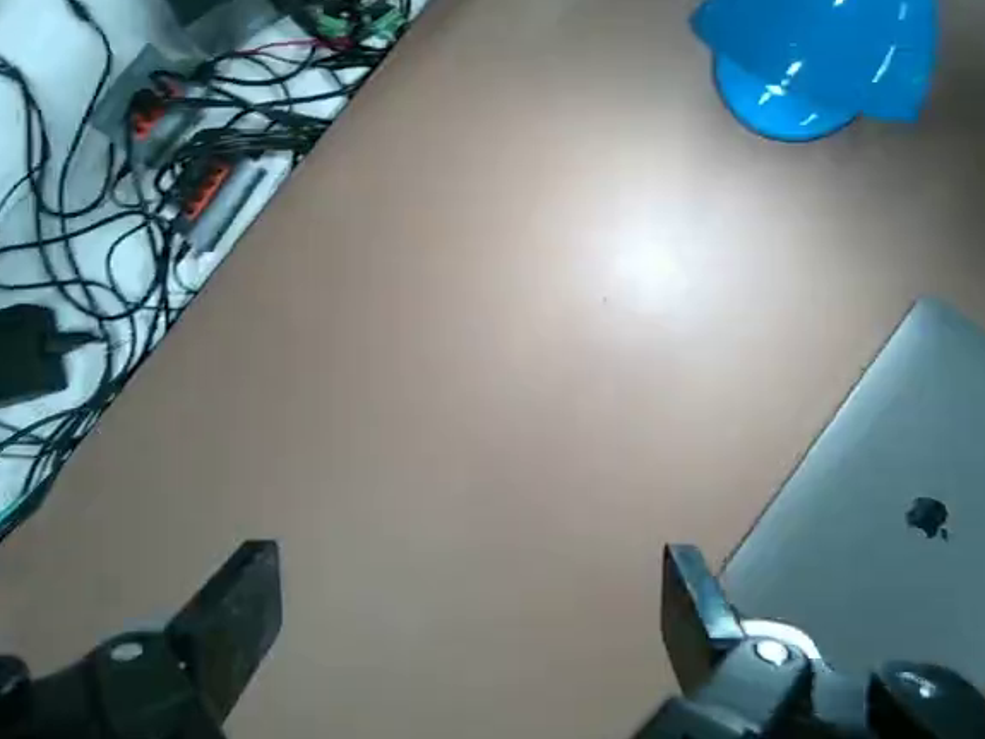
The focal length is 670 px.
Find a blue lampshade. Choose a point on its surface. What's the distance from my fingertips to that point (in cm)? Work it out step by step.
Where the fingertips would meet: pixel (475, 554), depth ≈ 15.6 cm
Blue lampshade: pixel (821, 30), depth ≈ 27.4 cm
Forward = object depth − fingertip depth = 27.4 − 15.6 = 11.8 cm
Right of the fingertips ≈ 13.8 cm
Down from the fingertips ≈ -17.9 cm
Total distance = √(forward² + right² + down²) = √(11.8² + 13.8² + (-17.9)²) = 25.5 cm
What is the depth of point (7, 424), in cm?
61.5
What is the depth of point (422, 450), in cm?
57.8
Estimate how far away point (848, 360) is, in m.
0.55
